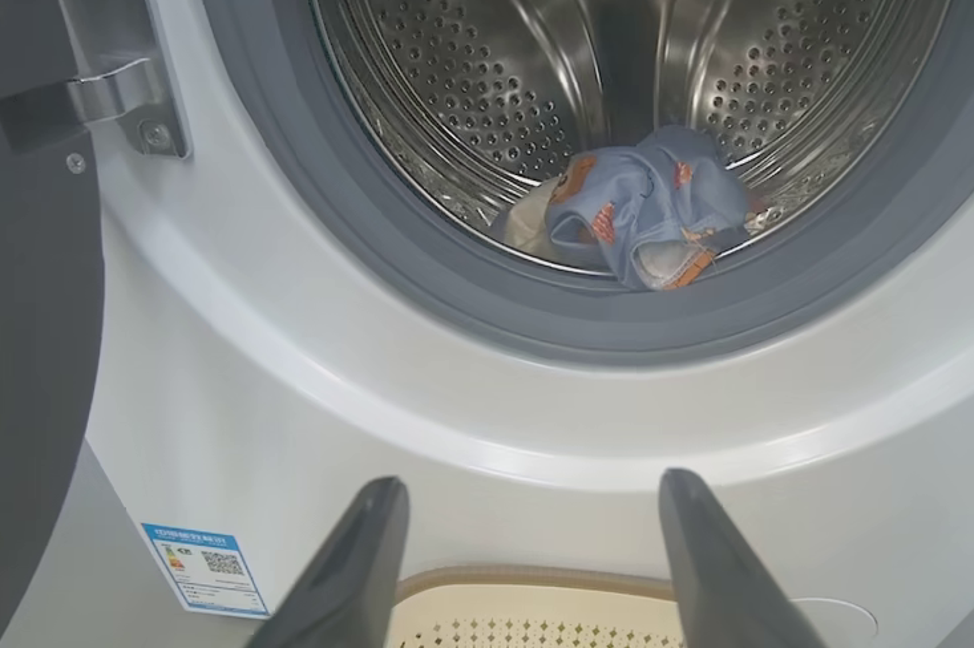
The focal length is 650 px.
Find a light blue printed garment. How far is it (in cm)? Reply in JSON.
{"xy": [649, 199], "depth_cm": 35.2}
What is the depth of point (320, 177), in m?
0.27
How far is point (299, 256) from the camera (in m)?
0.30
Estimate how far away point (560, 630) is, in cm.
44.0
